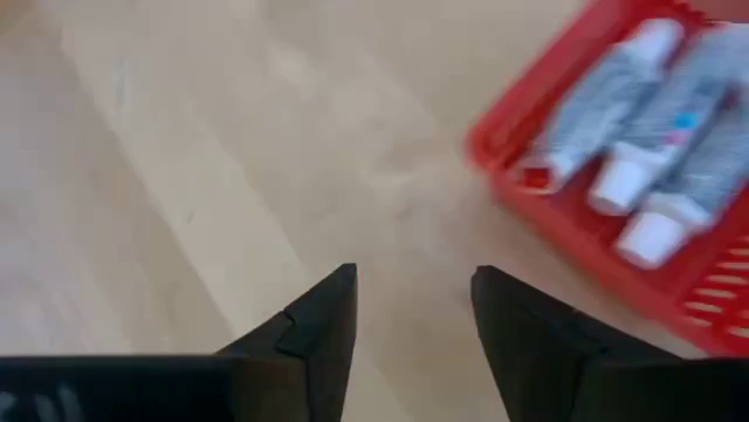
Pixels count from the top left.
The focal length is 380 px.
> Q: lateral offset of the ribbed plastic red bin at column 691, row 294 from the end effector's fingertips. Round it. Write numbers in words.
right: twelve centimetres
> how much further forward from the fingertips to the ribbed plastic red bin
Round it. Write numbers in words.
four centimetres
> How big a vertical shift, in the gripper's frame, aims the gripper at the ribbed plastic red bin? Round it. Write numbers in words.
down: three centimetres
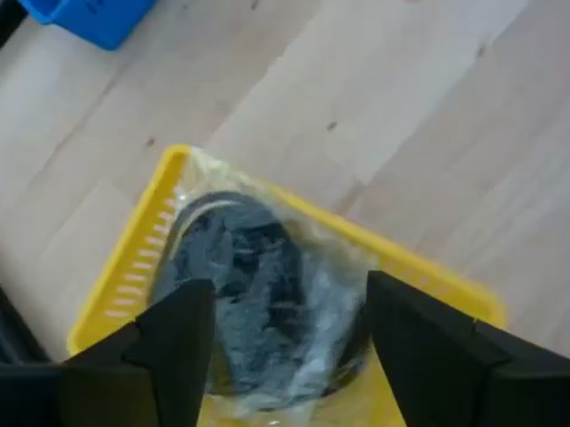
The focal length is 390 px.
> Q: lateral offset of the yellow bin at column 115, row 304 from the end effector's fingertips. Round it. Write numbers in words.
left: eight centimetres
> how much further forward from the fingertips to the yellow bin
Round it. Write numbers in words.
seven centimetres
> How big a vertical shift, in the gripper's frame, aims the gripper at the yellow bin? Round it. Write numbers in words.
down: five centimetres
